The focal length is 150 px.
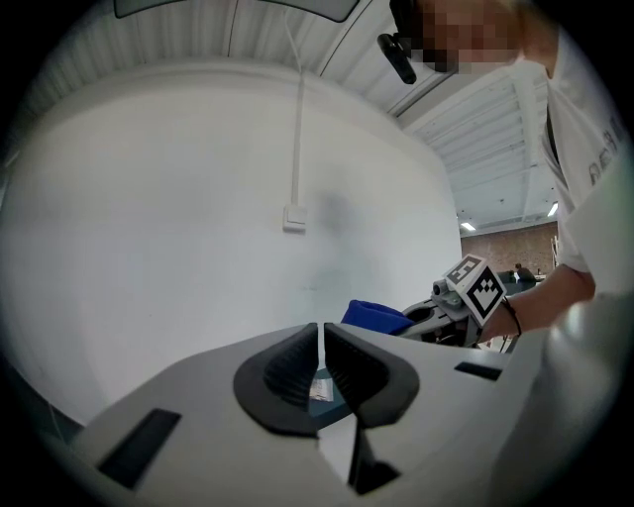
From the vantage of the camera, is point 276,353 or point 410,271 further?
point 410,271

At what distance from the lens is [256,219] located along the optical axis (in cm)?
49.8

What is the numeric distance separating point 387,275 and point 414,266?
0.28 m

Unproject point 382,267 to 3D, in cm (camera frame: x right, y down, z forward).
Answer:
(33.4, 8.8, 72.8)

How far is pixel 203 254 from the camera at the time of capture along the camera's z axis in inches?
16.38

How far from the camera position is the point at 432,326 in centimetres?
16.4

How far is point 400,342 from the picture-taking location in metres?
0.07

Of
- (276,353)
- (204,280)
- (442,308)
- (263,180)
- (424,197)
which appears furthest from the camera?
(424,197)

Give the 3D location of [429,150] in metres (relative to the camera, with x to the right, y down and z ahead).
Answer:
(1.293, -1.171, 1.297)

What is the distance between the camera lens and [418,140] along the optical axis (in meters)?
1.20

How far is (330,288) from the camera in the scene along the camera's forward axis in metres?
0.59

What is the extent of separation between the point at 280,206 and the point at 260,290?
0.31 meters

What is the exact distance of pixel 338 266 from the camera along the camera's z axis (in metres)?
0.62

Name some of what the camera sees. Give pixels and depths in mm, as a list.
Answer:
- small packet (319, 389): 292 mm

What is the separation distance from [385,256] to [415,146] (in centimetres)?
126.9

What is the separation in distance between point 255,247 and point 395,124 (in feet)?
5.15

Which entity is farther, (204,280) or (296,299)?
(296,299)

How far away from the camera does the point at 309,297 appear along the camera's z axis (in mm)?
551
